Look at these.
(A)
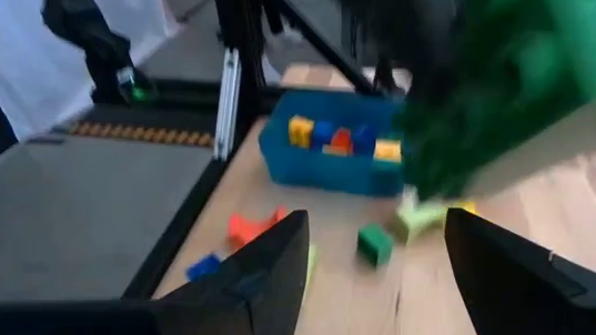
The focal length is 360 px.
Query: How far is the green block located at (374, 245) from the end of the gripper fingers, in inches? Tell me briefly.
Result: Around 10.0 inches, I'd say.
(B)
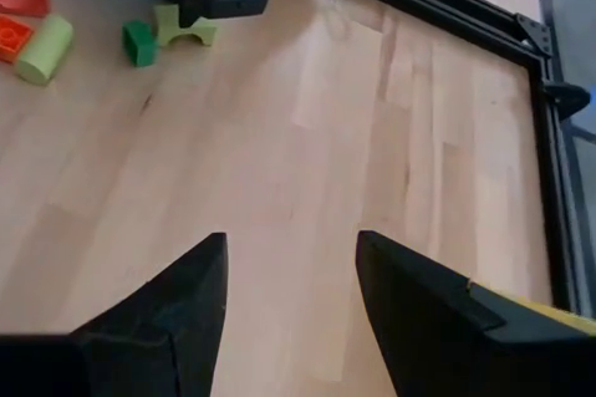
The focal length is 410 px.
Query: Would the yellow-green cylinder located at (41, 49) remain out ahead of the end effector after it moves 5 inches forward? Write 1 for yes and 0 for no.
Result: 1
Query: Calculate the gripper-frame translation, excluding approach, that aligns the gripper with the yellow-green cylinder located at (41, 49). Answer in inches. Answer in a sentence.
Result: Move 7.6 inches to the left and 1.9 inches up to align with the yellow-green cylinder located at (41, 49).
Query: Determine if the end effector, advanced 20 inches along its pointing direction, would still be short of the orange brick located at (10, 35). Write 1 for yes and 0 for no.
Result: 0
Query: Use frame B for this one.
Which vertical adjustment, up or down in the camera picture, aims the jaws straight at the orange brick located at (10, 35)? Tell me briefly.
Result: Up.
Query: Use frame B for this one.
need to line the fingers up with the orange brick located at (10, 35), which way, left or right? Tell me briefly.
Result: Hmm, left.
